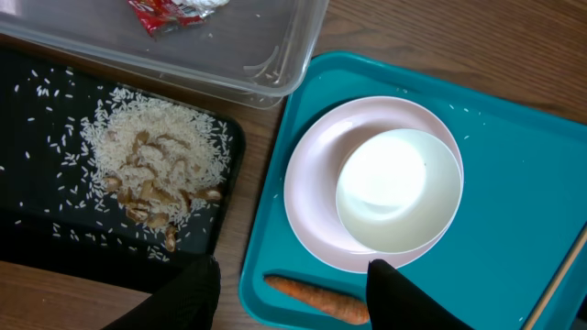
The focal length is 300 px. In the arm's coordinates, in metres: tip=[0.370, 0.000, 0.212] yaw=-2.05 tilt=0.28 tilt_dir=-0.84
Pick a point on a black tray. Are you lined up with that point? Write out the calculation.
Black tray: pixel (119, 266)
Going straight down, the gripper lands at: (272, 160)
Error right in the image ~ -0.163 m
Error up in the image ~ -0.115 m
Image right, in the arm's axes = (cos(yaw), sin(yaw)) = (cos(-2.05), sin(-2.05)) = (-0.461, -0.887)
Image up, in the arm's axes = (-sin(yaw), cos(yaw)) = (0.887, -0.461)
Move = error right * image right + error up * image up = -0.163 * (-0.461, -0.887) + (-0.115) * (0.887, -0.461) = (-0.027, 0.198) m
New position = tip + move = (0.370, 0.000) + (-0.027, 0.198) = (0.343, 0.198) m
Distance to move = sqrt((-0.027)**2 + 0.198**2) = 0.200 m
Lined up (within 0.02 m)? 0.200 >= 0.02, so no
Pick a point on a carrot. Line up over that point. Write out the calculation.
Carrot: pixel (339, 305)
Going straight down, the gripper lands at: (272, 160)
Error right in the image ~ 0.071 m
Error up in the image ~ -0.161 m
Image right, in the arm's axes = (cos(yaw), sin(yaw)) = (cos(-2.05), sin(-2.05)) = (-0.461, -0.887)
Image up, in the arm's axes = (-sin(yaw), cos(yaw)) = (0.887, -0.461)
Move = error right * image right + error up * image up = 0.071 * (-0.461, -0.887) + (-0.161) * (0.887, -0.461) = (-0.176, 0.011) m
New position = tip + move = (0.370, 0.000) + (-0.176, 0.011) = (0.194, 0.011) m
Distance to move = sqrt((-0.176)**2 + 0.011**2) = 0.176 m
Lined up to begin with (within 0.02 m)? 0.176 >= 0.02, so no
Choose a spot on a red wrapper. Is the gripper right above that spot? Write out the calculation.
Red wrapper: pixel (163, 16)
Going straight down, the gripper lands at: (272, 160)
Error right in the image ~ -0.086 m
Error up in the image ~ 0.121 m
Image right, in the arm's axes = (cos(yaw), sin(yaw)) = (cos(-2.05), sin(-2.05)) = (-0.461, -0.887)
Image up, in the arm's axes = (-sin(yaw), cos(yaw)) = (0.887, -0.461)
Move = error right * image right + error up * image up = -0.086 * (-0.461, -0.887) + 0.121 * (0.887, -0.461) = (0.147, 0.021) m
New position = tip + move = (0.370, 0.000) + (0.147, 0.021) = (0.517, 0.021) m
Distance to move = sqrt(0.147**2 + 0.021**2) = 0.148 m
Lined up (within 0.02 m)? 0.148 >= 0.02, so no
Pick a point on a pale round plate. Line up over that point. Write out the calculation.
Pale round plate: pixel (370, 115)
Going straight down, the gripper lands at: (272, 160)
Error right in the image ~ 0.095 m
Error up in the image ~ 0.044 m
Image right, in the arm's axes = (cos(yaw), sin(yaw)) = (cos(-2.05), sin(-2.05)) = (-0.461, -0.887)
Image up, in the arm's axes = (-sin(yaw), cos(yaw)) = (0.887, -0.461)
Move = error right * image right + error up * image up = 0.095 * (-0.461, -0.887) + 0.044 * (0.887, -0.461) = (-0.005, -0.105) m
New position = tip + move = (0.370, 0.000) + (-0.005, -0.105) = (0.365, -0.105) m
Distance to move = sqrt((-0.005)**2 + (-0.105)**2) = 0.105 m
Lined up to begin with (within 0.02 m)? 0.105 >= 0.02, so no
